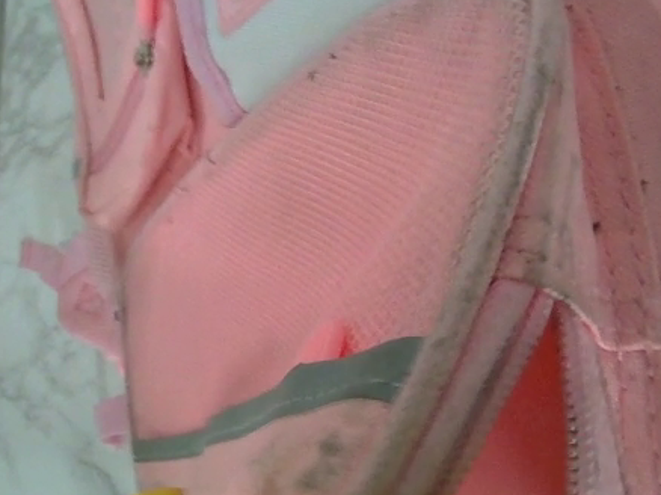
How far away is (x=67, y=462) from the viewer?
430mm

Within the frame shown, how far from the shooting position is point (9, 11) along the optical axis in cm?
56.8

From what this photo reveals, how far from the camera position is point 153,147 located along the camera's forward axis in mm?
222

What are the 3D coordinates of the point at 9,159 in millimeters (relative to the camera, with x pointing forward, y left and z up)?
(542, 304, 85)

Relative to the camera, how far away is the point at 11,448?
0.492 metres

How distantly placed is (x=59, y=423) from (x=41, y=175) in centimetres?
21.1

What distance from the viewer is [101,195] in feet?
0.828

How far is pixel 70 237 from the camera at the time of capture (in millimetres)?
452

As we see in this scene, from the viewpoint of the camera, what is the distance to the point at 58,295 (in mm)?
452

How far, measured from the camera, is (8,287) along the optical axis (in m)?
0.520

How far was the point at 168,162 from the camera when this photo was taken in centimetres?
22.8

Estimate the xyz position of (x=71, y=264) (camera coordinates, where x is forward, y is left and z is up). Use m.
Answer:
(0.435, 0.197, -0.013)

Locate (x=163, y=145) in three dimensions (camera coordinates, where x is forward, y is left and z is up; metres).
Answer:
(0.222, 0.063, 0.038)
